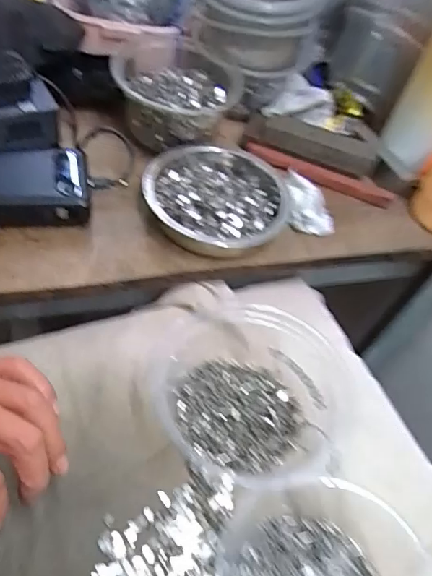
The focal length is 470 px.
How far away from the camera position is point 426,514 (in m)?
0.33

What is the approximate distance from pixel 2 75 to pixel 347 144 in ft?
1.05

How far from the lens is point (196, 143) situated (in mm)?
472

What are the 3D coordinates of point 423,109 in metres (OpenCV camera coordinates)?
(0.182, -0.149, 0.486)

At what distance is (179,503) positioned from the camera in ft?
0.96

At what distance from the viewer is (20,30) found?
465mm

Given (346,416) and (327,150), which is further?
(327,150)

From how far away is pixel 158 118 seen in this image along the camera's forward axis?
17.98 inches

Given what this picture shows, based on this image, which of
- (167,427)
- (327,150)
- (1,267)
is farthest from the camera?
(327,150)

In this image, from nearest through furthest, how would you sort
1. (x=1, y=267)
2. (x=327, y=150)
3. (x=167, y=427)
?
(x=167, y=427) < (x=1, y=267) < (x=327, y=150)

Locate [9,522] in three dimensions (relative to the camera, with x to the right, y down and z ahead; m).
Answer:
(-0.132, 0.150, 0.268)

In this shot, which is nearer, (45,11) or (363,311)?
(45,11)

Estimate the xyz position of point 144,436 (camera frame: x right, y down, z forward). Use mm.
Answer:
(-52, 109, 321)

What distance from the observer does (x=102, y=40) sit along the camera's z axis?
532 millimetres

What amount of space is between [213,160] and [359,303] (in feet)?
0.95

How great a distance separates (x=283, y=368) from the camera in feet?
1.28

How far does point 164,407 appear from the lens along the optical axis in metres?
0.34

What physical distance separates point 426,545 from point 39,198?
0.39 m

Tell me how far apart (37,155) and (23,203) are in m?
0.06

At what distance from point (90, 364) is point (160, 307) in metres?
0.09

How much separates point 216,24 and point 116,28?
0.10 metres

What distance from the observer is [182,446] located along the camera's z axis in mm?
321

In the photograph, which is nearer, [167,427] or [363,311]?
[167,427]
